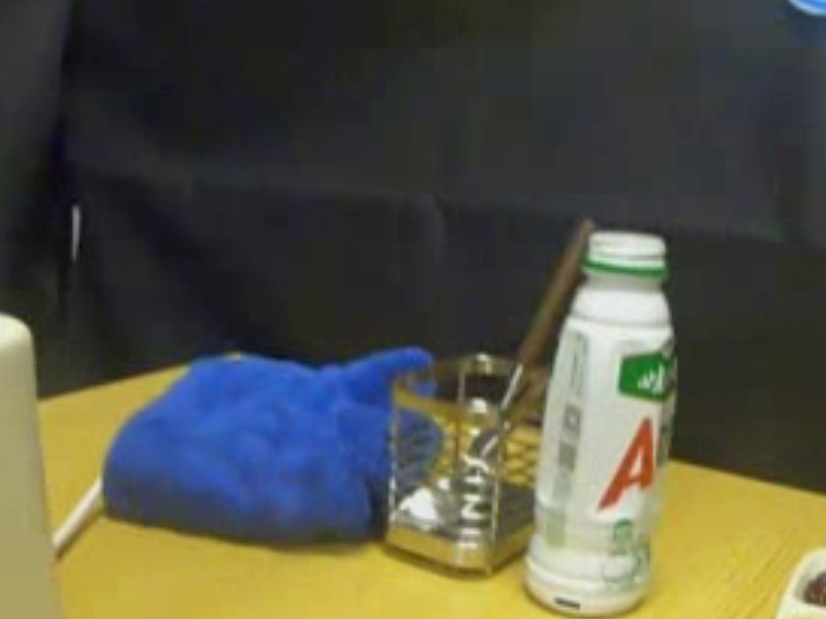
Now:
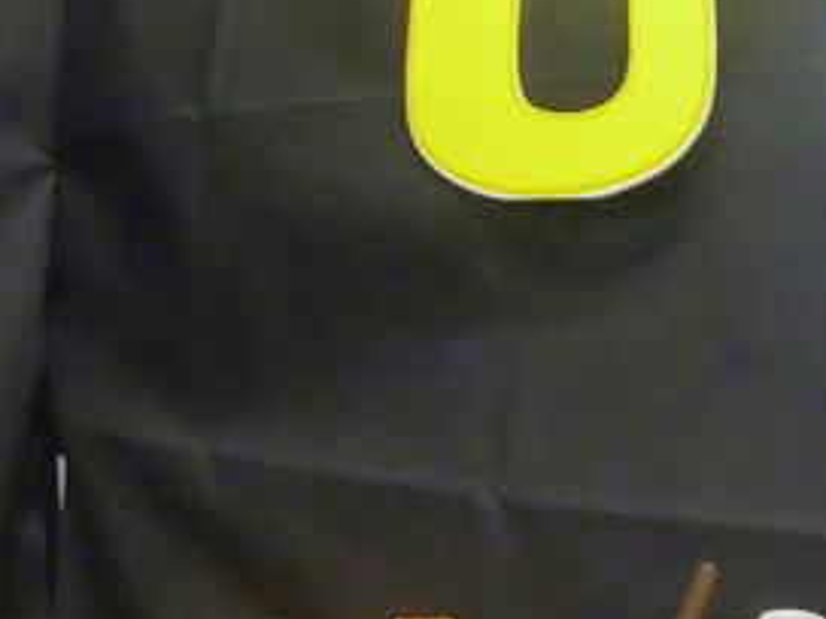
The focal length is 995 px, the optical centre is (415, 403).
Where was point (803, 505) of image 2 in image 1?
[728, 205]
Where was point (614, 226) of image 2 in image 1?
out of view
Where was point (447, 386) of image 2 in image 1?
[401, 112]
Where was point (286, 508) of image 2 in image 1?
[255, 242]
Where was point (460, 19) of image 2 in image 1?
out of view
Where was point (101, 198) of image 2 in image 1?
out of view
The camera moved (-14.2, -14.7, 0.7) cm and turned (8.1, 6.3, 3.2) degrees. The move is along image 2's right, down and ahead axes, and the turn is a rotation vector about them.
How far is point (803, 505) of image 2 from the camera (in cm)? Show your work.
Same point in image 1: (728, 205)
Lens distortion: too large to triangulate
Depth by eye ≈ 66.9 cm
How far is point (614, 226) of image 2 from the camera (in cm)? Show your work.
Same point in image 1: out of view, so can't triangulate
Depth by eye ≈ 73.6 cm
